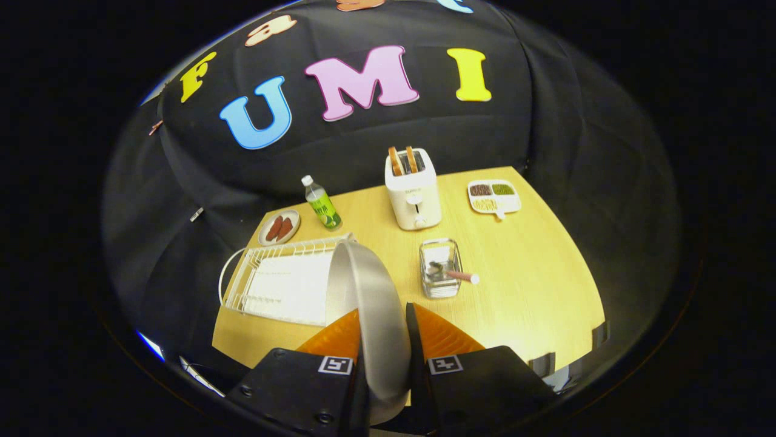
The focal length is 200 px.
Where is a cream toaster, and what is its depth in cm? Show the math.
Pixel: (413, 193)
Endpoints: (389, 197), (436, 181)
Size in pixels = √((436 - 389)² + (197 - 181)²) = 50 px
Physical size ≈ 11.5 cm
Depth = focal length × physical size / size in pixels = 200 × 11.5 / 50 = 46.0 cm
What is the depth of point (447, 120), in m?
0.62
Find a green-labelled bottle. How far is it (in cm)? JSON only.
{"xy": [316, 196], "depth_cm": 51.9}
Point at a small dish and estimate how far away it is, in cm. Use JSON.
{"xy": [289, 214], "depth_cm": 71.9}
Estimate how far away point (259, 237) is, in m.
0.64
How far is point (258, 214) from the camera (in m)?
0.89
